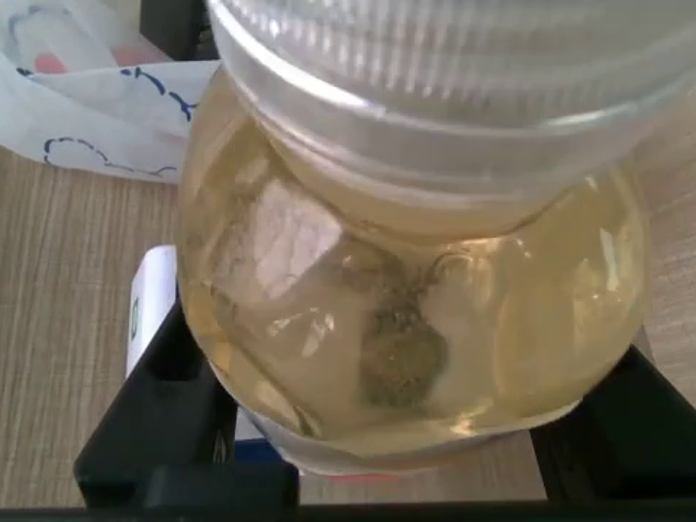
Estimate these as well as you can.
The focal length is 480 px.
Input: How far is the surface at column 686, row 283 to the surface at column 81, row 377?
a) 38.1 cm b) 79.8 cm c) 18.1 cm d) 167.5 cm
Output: a
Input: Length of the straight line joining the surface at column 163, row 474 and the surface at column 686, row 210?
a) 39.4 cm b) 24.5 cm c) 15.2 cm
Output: a
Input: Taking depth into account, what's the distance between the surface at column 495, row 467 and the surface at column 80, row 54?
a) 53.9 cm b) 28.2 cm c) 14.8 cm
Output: b
